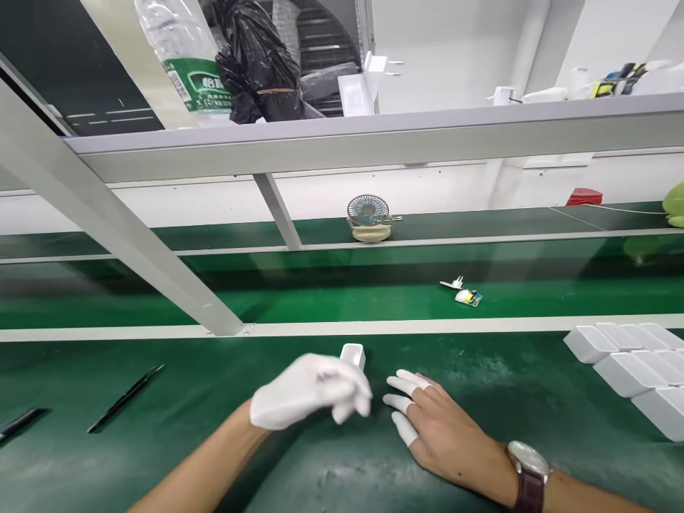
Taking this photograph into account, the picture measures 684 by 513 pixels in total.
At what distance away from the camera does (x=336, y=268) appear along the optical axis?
28.25 inches

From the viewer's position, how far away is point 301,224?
99.8cm

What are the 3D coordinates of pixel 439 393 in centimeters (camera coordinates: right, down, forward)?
(13.9, 25.9, 29.7)

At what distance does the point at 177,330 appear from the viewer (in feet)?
1.836

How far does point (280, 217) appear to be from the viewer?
0.783 meters

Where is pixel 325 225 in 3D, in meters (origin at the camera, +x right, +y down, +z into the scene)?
(-0.061, -0.172, 0.949)

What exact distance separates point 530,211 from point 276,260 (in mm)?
1253

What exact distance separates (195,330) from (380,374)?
0.428m

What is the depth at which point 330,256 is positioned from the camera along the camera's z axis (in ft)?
2.681

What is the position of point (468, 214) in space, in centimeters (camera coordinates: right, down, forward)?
(63.5, -28.2, 103.8)

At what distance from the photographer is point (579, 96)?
22.3cm

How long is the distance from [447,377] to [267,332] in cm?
37.1

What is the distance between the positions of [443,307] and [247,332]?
17.67 inches

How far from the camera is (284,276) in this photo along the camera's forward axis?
0.711 meters

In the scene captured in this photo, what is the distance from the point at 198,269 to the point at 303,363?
562mm

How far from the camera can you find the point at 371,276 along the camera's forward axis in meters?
0.654

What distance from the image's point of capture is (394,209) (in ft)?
8.783
